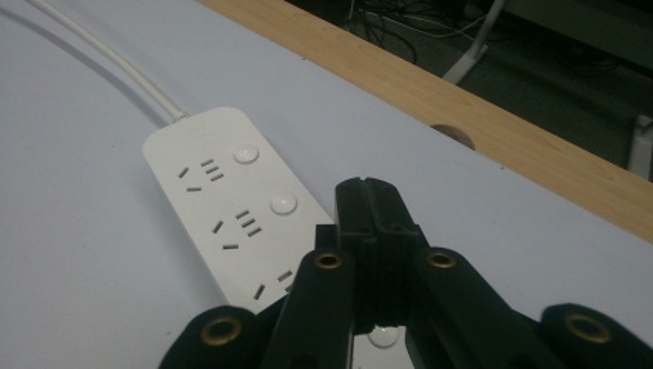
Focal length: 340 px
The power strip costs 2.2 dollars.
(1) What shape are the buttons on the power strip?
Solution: The buttons are round.
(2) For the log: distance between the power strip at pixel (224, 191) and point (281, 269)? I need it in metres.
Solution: Measured point to point, the power strip at pixel (224, 191) and point (281, 269) are 0.06 m apart.
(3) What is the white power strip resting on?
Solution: The power strip is on a pale, flat tabletop surface.
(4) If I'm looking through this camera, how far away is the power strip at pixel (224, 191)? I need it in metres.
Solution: The power strip at pixel (224, 191) is at a depth of 0.19 m.
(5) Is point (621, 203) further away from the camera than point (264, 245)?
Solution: Yep
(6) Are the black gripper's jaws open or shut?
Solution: Shut
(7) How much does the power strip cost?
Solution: 2.2 dollars
